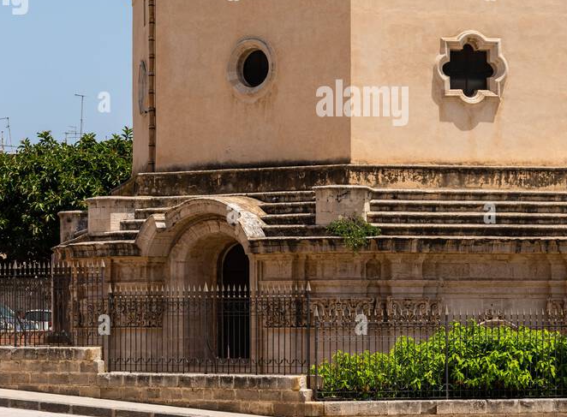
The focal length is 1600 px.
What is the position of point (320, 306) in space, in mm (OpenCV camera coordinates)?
(580, 1514, 24975)

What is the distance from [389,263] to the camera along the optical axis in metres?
25.4

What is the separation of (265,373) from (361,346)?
163cm

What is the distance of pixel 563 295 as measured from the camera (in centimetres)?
2553

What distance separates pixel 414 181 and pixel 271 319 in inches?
144

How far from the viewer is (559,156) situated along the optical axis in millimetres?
27349

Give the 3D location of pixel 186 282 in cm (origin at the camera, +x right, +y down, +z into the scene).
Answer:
(-162, 123, 2695)

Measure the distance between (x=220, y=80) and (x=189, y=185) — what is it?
1.93 meters

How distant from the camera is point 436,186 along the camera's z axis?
26.6m

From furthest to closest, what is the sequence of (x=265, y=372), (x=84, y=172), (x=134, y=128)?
(x=84, y=172), (x=134, y=128), (x=265, y=372)

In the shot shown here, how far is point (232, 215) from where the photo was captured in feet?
84.2

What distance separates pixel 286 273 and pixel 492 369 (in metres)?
4.24

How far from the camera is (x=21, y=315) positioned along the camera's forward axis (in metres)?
27.0

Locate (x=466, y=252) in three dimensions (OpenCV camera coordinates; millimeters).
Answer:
(2892, 693, 25329)

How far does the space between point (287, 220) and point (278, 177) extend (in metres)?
1.36

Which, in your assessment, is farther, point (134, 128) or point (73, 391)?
point (134, 128)

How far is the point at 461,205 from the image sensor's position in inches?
1025

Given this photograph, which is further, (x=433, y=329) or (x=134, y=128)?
(x=134, y=128)

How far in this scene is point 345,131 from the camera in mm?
26701

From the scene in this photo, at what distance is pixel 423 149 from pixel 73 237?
7433mm

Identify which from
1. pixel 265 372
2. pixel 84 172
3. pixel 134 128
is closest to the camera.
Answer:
pixel 265 372

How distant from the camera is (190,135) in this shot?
94.1 feet
